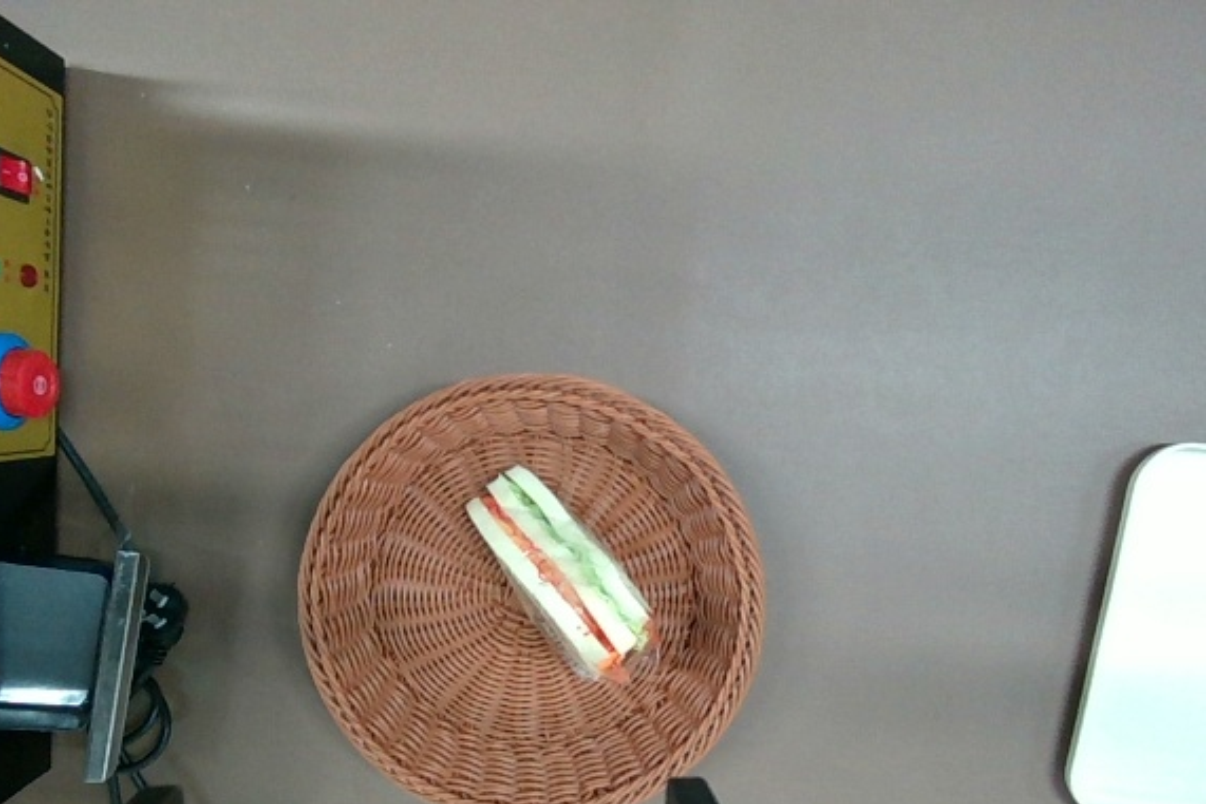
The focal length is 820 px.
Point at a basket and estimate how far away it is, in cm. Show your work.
Pixel: (393, 644)
Edges: (298, 601), (763, 601)
Size in the image = 763 - 298 = 465 px
Physical size ≈ 29.3 cm
Distance from the camera = focal length × physical size / size in the image = 820 × 29.3 / 465 = 51.7 cm
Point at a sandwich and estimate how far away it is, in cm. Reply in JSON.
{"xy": [562, 575], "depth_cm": 46.9}
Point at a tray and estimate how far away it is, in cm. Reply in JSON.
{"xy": [1154, 655], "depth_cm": 55.9}
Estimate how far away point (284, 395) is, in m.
0.560
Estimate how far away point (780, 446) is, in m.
0.552
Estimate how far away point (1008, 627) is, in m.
0.564
